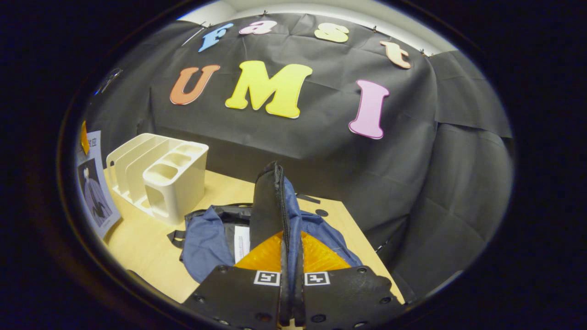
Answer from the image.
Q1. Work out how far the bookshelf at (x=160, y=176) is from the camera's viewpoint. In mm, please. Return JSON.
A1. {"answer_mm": 290}

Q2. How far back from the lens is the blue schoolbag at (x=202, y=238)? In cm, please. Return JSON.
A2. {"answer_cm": 25.9}

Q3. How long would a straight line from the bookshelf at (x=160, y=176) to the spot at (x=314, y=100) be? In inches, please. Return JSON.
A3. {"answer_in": 24.7}

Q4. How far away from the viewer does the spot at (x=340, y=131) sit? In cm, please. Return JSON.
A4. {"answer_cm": 56.1}

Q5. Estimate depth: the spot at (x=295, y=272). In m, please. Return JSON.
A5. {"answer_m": 0.077}

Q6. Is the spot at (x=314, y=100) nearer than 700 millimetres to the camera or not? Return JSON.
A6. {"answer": true}

